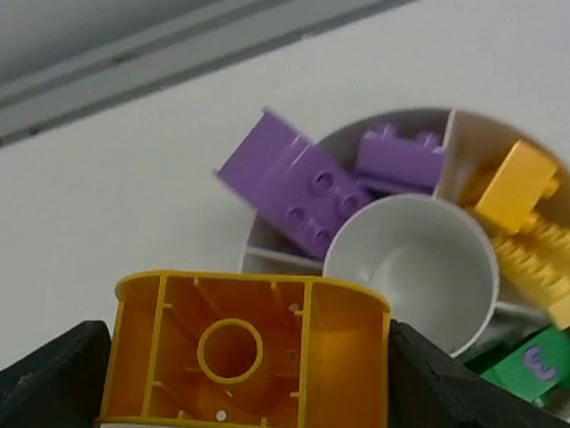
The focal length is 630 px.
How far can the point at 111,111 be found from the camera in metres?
0.42

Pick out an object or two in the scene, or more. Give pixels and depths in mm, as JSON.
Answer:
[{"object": "green brick", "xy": [527, 366], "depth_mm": 237}, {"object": "orange-yellow brick", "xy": [516, 185], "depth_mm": 240}, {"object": "long yellow brick", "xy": [567, 270], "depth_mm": 217}, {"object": "orange brick", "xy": [231, 372], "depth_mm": 127}]

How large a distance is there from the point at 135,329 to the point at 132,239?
27.3 centimetres

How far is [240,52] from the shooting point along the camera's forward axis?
413 millimetres

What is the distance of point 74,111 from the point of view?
0.45 meters

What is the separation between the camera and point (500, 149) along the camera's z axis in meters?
0.25

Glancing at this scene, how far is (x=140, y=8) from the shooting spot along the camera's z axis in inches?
17.36

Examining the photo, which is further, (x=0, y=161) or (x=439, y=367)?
(x=0, y=161)

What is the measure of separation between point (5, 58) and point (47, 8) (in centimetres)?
6.6

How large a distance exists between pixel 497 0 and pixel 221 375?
0.30m

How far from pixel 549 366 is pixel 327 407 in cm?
15.0

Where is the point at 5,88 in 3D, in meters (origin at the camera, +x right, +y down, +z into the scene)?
(-0.212, -0.095, 0.475)

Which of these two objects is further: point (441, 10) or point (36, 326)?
point (36, 326)

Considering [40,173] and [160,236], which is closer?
[160,236]

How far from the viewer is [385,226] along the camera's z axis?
9.69 inches

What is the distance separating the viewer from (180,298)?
0.12m

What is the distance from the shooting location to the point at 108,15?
0.44 meters

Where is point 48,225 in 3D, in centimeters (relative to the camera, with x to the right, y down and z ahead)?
(-15.7, 0.7, 41.1)
